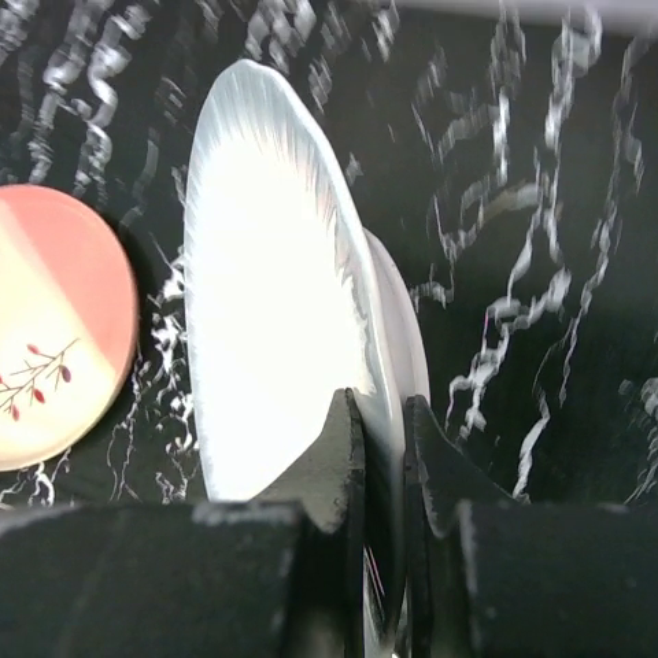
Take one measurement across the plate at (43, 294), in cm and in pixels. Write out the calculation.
Physical size: about 19.9 cm
Opposite edges: (43, 188), (43, 459)
Size in the image = 459 - 188 = 271 px
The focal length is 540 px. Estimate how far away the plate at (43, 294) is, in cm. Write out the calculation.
Depth = focal length * physical size / size in the image = 540 * 19.9 / 271 = 39.7 cm
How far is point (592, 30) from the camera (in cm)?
35.1
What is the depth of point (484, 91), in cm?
35.9
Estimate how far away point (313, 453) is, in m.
0.099
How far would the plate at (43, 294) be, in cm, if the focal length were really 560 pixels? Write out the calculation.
Depth = focal length * physical size / size in the image = 560 * 19.9 / 271 = 41.1 cm
